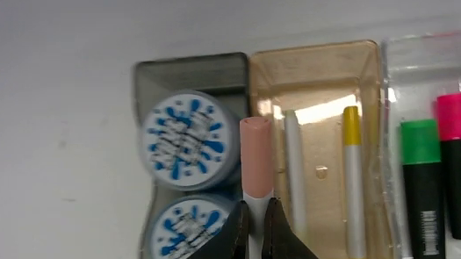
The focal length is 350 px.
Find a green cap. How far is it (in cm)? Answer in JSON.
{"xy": [421, 137], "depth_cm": 24.9}
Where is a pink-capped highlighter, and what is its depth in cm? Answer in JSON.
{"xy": [457, 119], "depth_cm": 24.7}
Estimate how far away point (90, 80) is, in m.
0.30
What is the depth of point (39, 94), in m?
0.31
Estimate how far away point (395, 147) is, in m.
0.27
